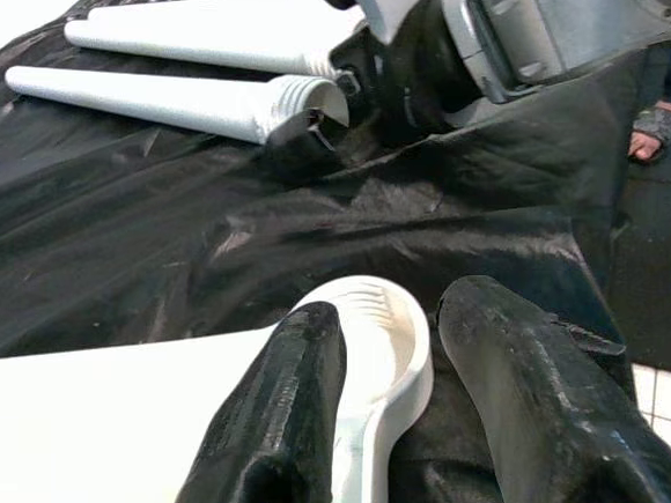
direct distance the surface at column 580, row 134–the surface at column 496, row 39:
8.4 cm
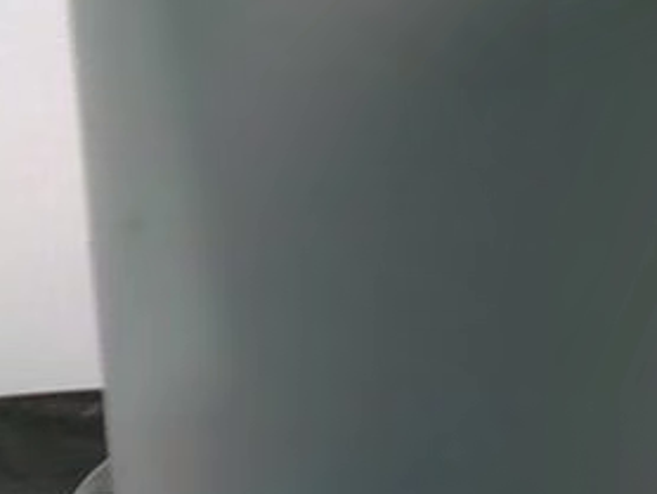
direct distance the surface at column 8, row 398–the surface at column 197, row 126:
65.3 cm
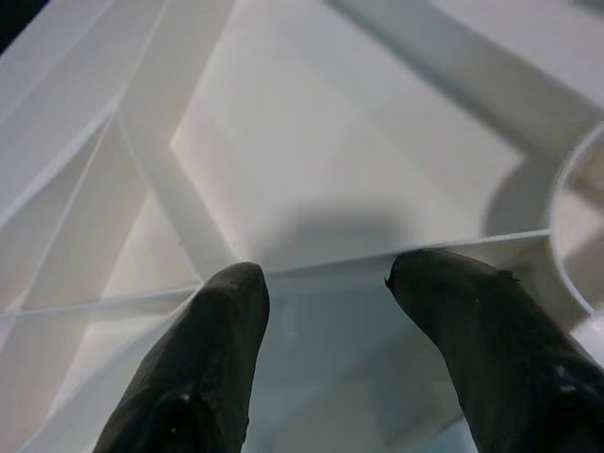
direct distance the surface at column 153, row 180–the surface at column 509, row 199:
14.4 cm
